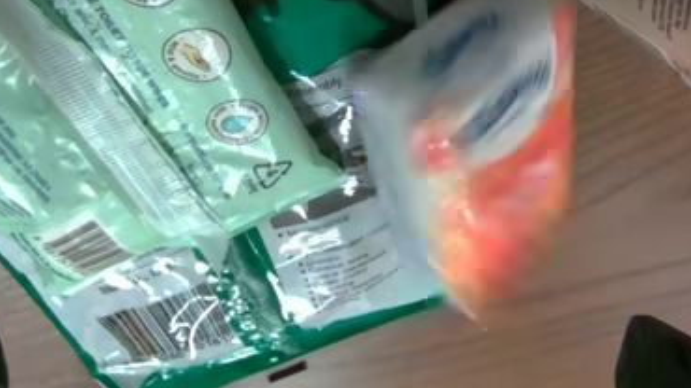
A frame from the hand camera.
Input: Range to point 568,209? Round it. Write numbers in words.
Output: Ten inches
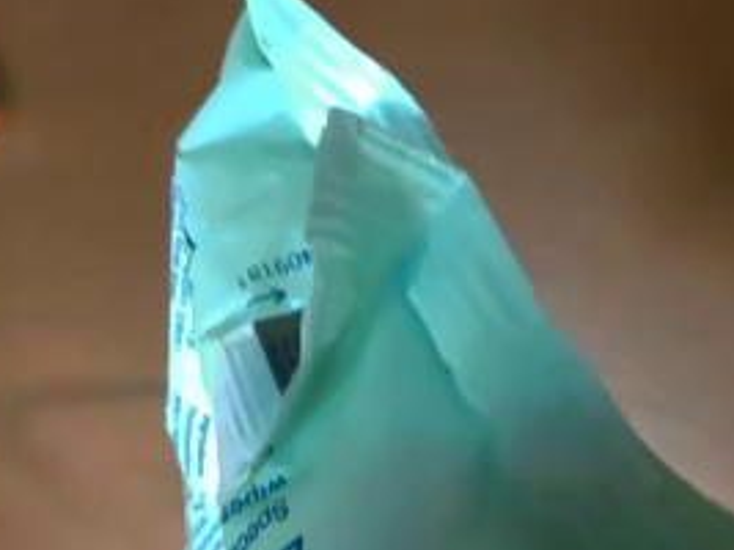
Input: Range to point 108,474? Round it. Write numbers in words.
Output: Fifteen inches
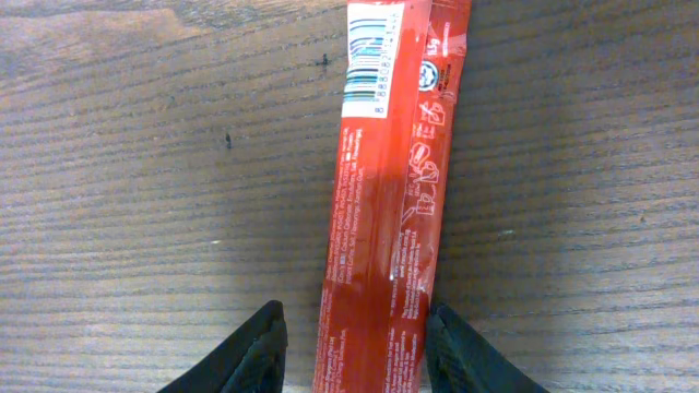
Input: Range to point 69,362? Round it. Write numbers in words.
Output: Five inches
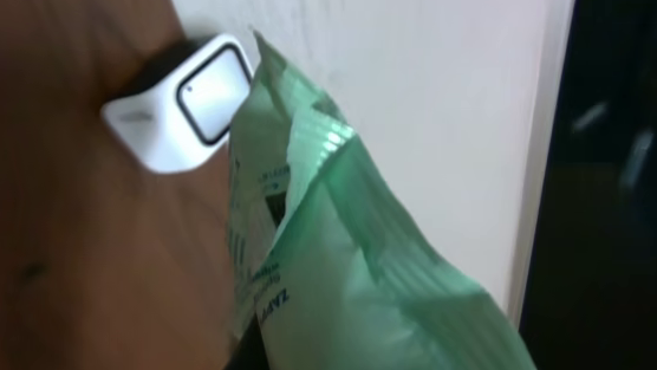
Input: Range to point 194,93? Round it. Write numbers in words.
Output: Thirteen inches
